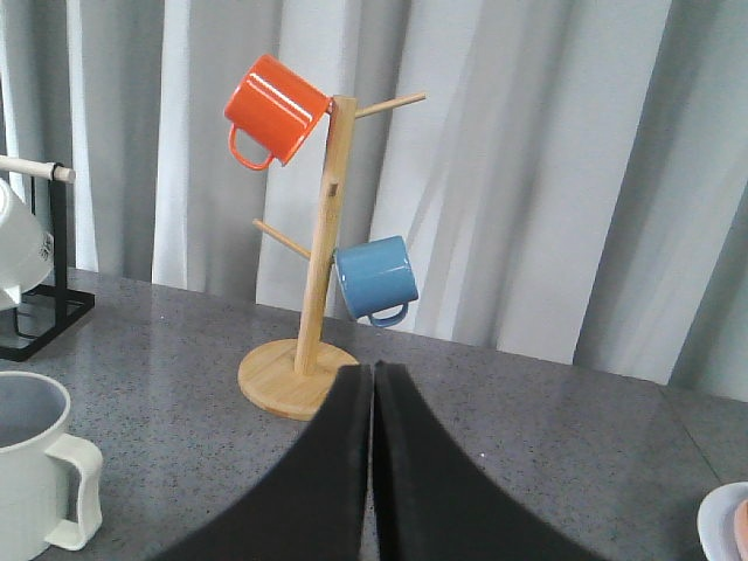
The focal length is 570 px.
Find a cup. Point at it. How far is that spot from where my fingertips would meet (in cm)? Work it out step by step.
Where the fingertips would meet: at (384, 424), depth ~ 11.7 cm
Cup: at (375, 271), depth ~ 53.4 cm
Ahead = object depth - fingertip depth = 53.4 - 11.7 = 41.7 cm
Right of the fingertips ~ 0.2 cm
Down from the fingertips ~ -2.7 cm
Distance = sqrt(ahead**2 + right**2 + down**2) = sqrt(41.7**2 + 0.2**2 + (-2.7)**2) = 41.8 cm
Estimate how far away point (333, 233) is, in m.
0.54
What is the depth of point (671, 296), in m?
0.68
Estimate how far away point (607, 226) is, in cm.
65.0
